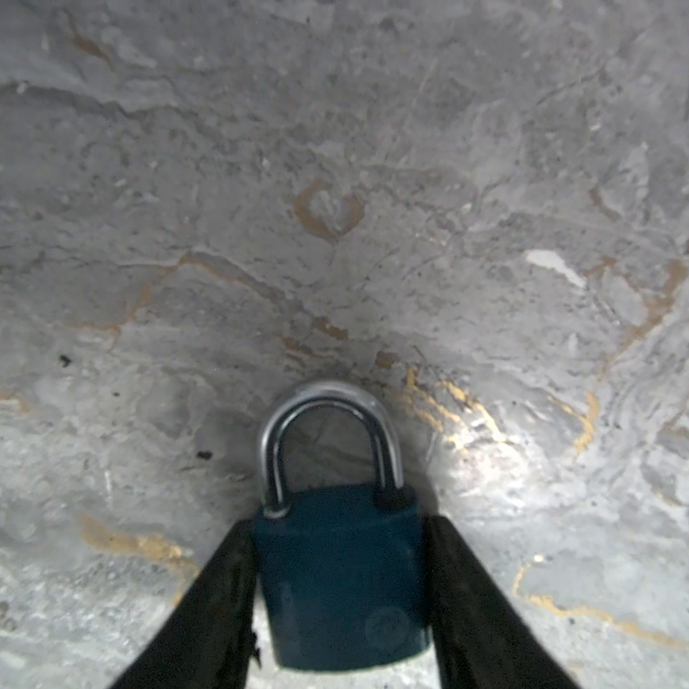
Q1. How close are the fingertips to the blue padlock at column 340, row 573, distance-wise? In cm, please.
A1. 1.3cm in a straight line.

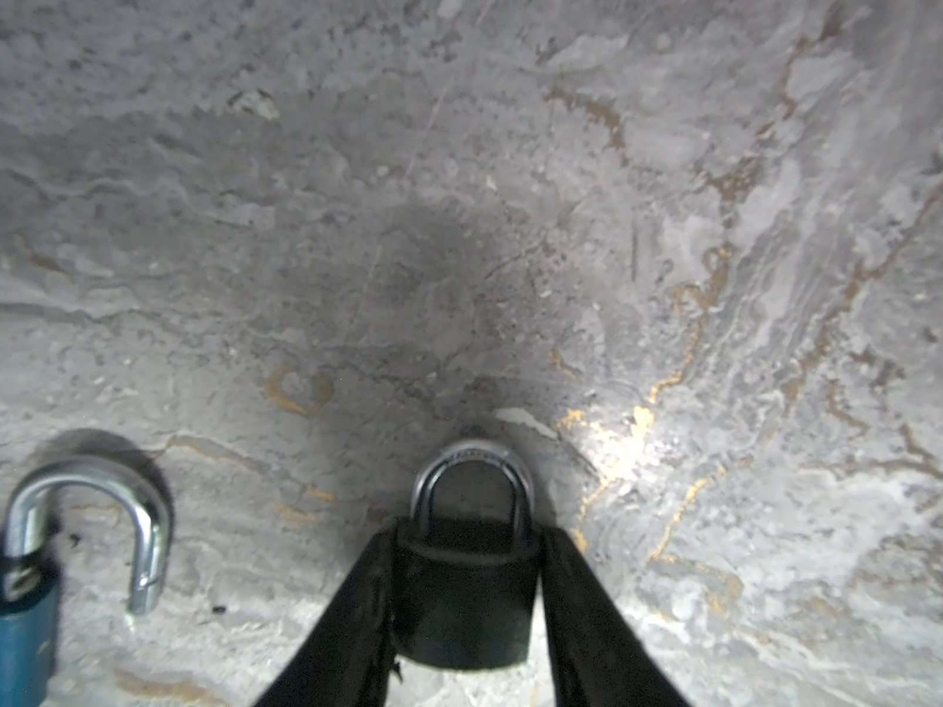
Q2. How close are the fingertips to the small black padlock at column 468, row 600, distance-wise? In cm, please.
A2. 1.2cm in a straight line.

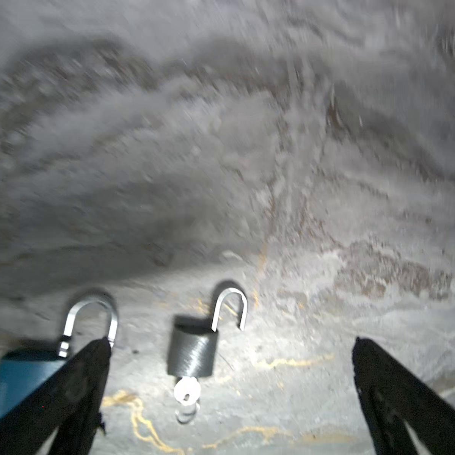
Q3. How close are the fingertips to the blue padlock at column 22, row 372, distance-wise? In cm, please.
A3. 13.7cm in a straight line.

